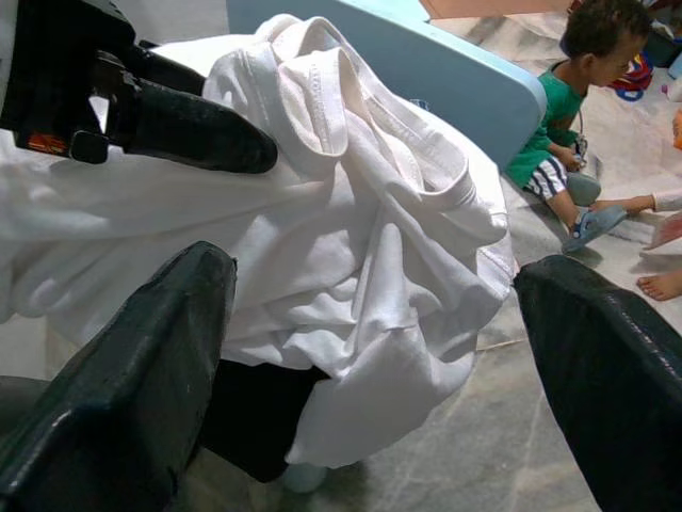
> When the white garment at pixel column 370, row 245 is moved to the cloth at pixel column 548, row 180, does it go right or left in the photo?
right
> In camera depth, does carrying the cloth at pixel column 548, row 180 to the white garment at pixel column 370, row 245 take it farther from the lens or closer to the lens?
closer
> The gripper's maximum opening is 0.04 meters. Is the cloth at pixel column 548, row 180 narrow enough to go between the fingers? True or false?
false
